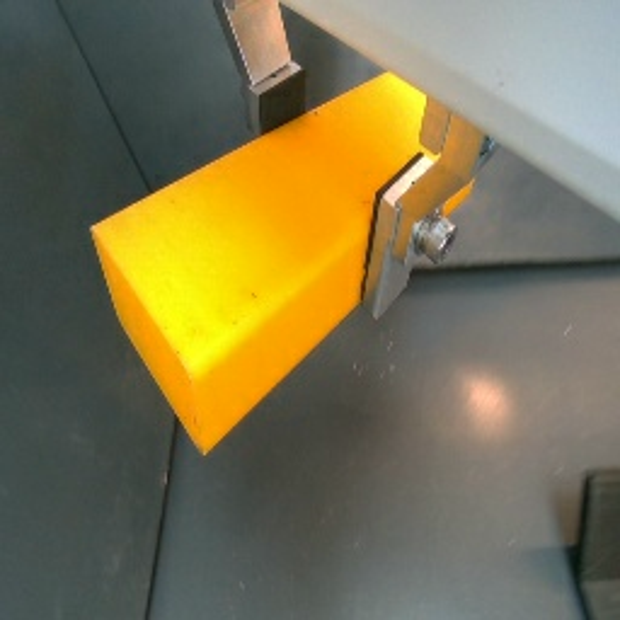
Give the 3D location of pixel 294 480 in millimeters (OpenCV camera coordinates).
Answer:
(-5, 69, 207)

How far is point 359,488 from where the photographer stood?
205mm

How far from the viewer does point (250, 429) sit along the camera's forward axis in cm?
22.0

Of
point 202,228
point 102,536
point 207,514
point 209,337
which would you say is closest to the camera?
point 209,337

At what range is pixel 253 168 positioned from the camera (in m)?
0.131

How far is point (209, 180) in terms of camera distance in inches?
4.93

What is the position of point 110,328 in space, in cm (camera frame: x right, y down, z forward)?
(-10.3, 0.6, 20.2)

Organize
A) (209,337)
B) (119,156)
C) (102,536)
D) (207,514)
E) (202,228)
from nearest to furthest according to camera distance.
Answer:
1. (209,337)
2. (202,228)
3. (102,536)
4. (207,514)
5. (119,156)

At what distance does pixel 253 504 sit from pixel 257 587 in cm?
3.0

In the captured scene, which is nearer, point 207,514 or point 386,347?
point 207,514

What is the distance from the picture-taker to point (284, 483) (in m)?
0.206

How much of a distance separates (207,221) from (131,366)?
118mm

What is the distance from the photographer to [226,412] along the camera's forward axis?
10.6 centimetres

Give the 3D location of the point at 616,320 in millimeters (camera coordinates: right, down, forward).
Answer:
(209, 4, 251)

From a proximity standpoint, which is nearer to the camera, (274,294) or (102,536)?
(274,294)

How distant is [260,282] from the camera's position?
0.104 metres

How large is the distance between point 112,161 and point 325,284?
18.7 cm

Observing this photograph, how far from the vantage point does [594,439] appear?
0.702ft

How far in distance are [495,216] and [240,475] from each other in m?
0.209

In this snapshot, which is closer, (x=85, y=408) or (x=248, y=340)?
(x=248, y=340)

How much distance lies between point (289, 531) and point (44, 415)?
122 millimetres

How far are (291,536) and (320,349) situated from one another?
8.7 centimetres

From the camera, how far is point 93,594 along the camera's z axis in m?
0.159
